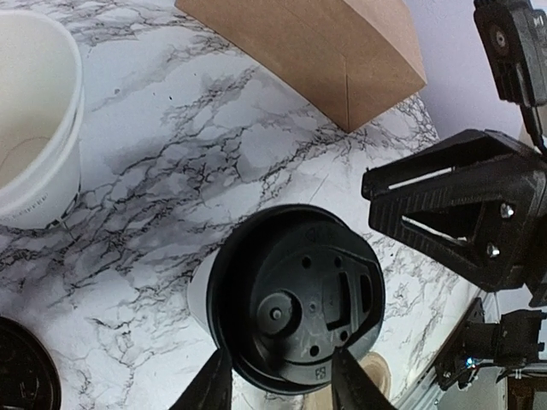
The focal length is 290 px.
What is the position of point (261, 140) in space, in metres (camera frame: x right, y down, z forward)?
(-0.017, -0.067, 0.270)

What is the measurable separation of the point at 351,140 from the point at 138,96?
24.3 cm

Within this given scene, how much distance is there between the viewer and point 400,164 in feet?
0.463

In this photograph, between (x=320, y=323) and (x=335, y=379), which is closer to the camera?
(x=335, y=379)

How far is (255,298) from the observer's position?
100 mm

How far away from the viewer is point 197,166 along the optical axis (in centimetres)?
23.1

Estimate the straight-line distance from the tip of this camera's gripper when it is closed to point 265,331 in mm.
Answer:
14

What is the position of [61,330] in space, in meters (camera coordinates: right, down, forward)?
(-0.151, 0.083, 0.149)

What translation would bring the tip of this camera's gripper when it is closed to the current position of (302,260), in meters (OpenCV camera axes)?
(0.008, -0.033, 0.021)

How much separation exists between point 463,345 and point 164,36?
1.928 ft

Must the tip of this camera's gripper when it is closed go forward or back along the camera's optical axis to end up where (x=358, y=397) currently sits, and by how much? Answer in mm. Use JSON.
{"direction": "back", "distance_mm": 31}

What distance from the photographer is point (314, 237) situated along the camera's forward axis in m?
0.116

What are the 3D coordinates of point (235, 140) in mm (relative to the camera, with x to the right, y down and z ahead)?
(-39, -64, 255)

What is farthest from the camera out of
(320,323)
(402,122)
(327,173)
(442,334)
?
(402,122)

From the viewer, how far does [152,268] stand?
19.5 cm

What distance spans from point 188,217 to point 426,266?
1.058 ft

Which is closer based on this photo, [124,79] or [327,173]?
[124,79]

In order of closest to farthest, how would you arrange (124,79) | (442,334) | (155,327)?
(155,327) → (124,79) → (442,334)

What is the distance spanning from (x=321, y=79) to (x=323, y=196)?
0.125m

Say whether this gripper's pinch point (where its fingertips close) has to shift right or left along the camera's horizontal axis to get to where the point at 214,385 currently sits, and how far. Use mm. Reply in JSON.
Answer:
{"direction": "left", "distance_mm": 19}

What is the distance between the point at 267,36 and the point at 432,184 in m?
0.239

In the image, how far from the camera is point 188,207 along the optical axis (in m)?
0.220

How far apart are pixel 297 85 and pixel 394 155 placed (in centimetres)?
17.3

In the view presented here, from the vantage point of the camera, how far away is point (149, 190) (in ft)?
0.677

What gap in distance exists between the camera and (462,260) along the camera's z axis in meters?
0.117

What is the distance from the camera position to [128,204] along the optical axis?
0.641ft

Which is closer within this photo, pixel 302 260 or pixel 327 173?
pixel 302 260
